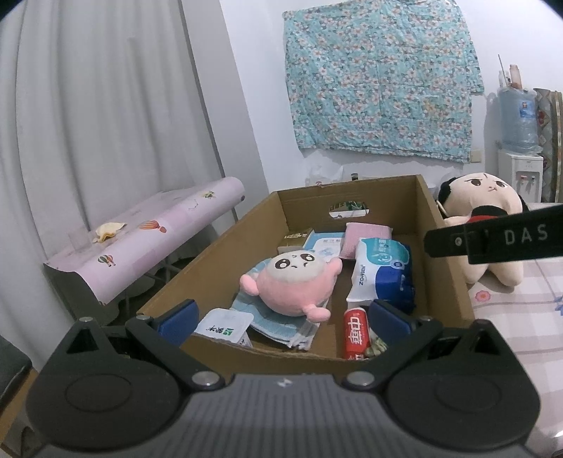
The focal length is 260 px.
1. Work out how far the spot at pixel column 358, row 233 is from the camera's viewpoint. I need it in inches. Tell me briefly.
The distance between the lens and the spot at pixel column 358, row 233 is 16.9in.
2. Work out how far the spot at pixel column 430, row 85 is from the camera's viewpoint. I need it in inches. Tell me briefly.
The distance between the lens and the spot at pixel column 430, row 85 is 48.6in.
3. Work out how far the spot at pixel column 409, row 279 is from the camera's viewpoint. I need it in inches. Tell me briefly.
The distance between the lens and the spot at pixel column 409, row 279 is 10.9in.
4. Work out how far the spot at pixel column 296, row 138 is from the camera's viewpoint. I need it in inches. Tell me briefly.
The distance between the lens and the spot at pixel column 296, row 138 is 71.0in.
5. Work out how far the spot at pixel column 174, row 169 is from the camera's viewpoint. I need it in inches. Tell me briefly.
The distance between the lens and the spot at pixel column 174, row 169 is 52.5in.
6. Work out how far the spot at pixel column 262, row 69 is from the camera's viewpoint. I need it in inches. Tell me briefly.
The distance between the lens and the spot at pixel column 262, row 69 is 54.4in.
